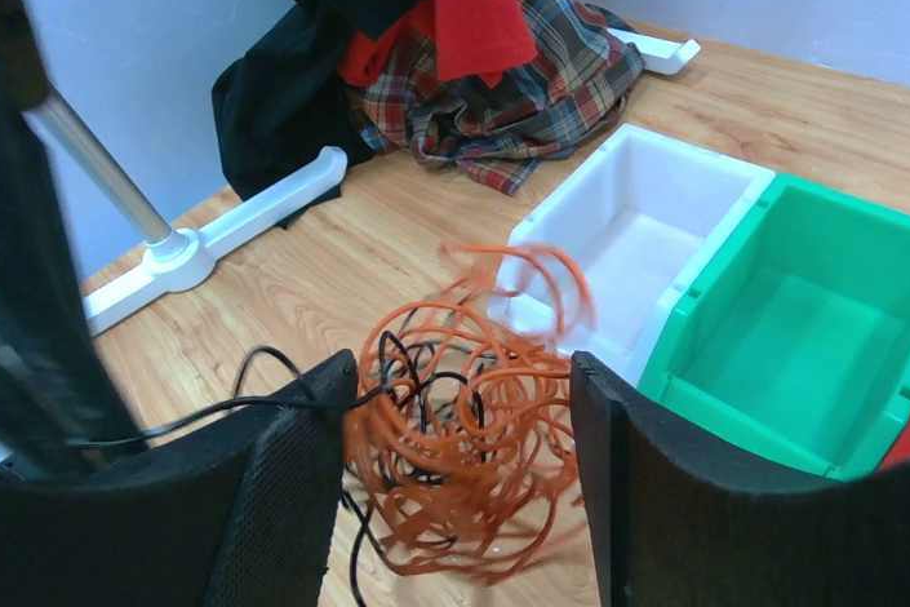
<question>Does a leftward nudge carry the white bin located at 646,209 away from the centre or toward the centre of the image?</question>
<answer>Toward the centre.</answer>
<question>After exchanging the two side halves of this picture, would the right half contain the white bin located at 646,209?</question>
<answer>No.</answer>
